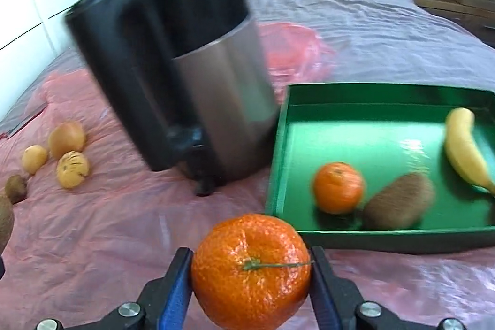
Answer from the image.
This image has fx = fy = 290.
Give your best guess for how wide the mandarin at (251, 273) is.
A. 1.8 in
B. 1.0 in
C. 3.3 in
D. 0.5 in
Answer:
A. 1.8 in
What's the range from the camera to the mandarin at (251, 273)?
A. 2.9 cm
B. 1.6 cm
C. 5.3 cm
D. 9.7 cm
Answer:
D. 9.7 cm
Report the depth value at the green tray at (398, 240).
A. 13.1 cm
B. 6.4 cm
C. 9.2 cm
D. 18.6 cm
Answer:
D. 18.6 cm
